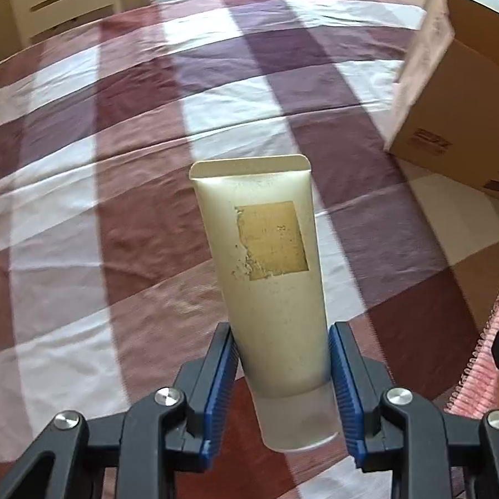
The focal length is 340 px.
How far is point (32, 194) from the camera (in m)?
0.293
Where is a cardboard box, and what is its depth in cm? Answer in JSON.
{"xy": [492, 108], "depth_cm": 25.1}
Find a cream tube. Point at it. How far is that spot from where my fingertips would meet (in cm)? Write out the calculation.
Where the fingertips would meet: pixel (283, 333), depth ≈ 13.1 cm
Cream tube: pixel (257, 206), depth ≈ 11.3 cm
Ahead = object depth − fingertip depth = 11.3 − 13.1 = -1.8 cm
Right of the fingertips ≈ -0.9 cm
Down from the fingertips ≈ -4.7 cm
Distance = √(ahead² + right² + down²) = √((-1.8)² + (-0.9)² + (-4.7)²) = 5.1 cm
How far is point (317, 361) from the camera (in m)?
0.109
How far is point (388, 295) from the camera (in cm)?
29.5
